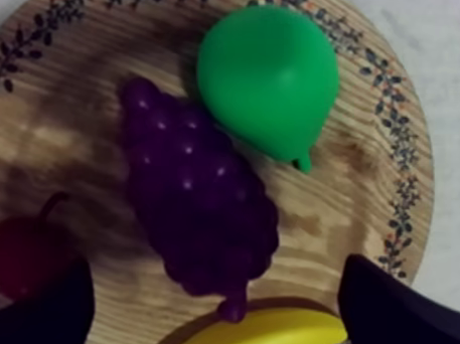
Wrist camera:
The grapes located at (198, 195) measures 6.1 cm across.
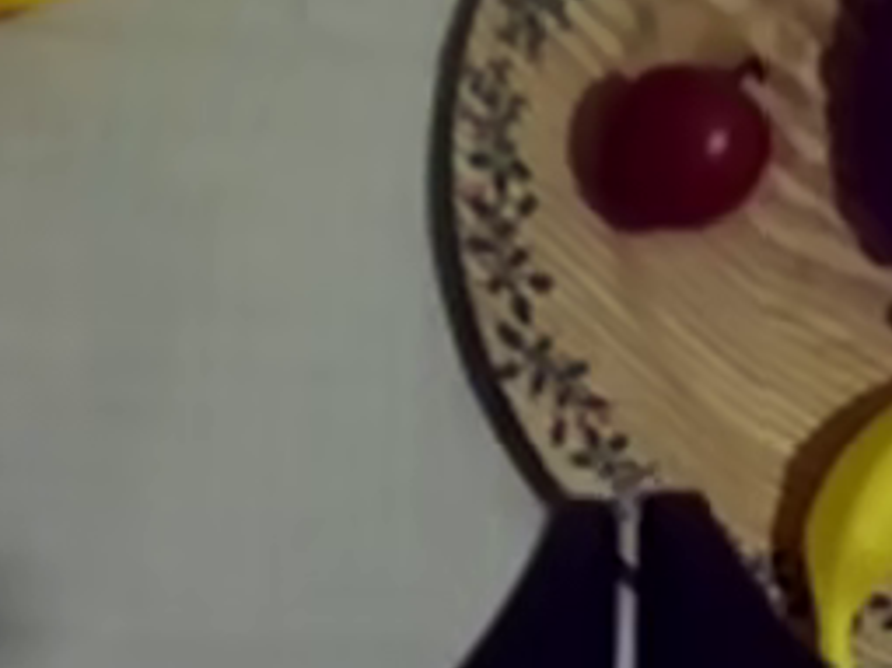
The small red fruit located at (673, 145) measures 5.5 cm across.
